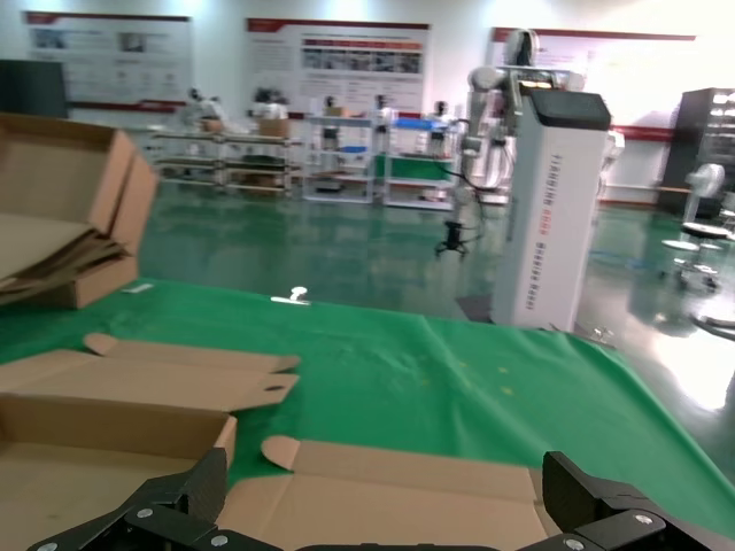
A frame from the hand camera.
What's the distance to the surface at (x=705, y=370) from the camera position?
220.3 centimetres
How far off is the surface at (x=552, y=387) from the surface at (x=64, y=36)?
761.8 centimetres
Can you tell how far the surface at (x=64, y=36) is from the camera?
592.0 centimetres
Now find how far the surface at (x=705, y=370) is from the surface at (x=709, y=270).
165.0 centimetres
Estimate depth: the surface at (x=252, y=482).
41.6 centimetres
For this image, is the camera closer to the surface at (x=94, y=373) or not, when compared with the surface at (x=709, y=270)?
yes
Less than 150 centimetres from the camera: is that where the surface at (x=552, y=387) is?
yes
How far is the surface at (x=5, y=242) from me, looking through this camera?
61.9 centimetres
